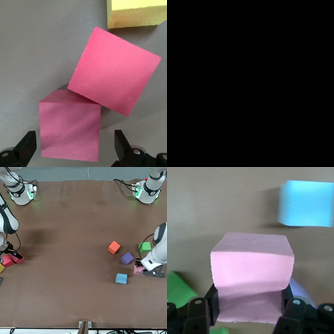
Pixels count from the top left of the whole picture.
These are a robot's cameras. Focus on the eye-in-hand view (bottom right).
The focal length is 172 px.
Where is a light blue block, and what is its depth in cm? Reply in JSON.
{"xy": [307, 203], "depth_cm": 23.0}
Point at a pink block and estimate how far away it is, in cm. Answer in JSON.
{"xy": [252, 259], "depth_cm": 12.6}
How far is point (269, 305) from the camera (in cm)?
13.7
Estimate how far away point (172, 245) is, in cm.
28.4
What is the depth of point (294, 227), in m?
0.294
